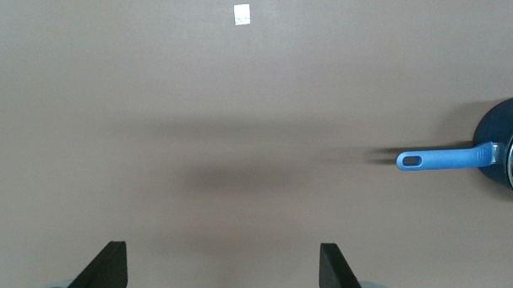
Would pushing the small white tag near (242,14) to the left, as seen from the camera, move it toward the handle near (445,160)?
No
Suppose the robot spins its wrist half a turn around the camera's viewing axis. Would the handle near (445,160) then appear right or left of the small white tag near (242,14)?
Left
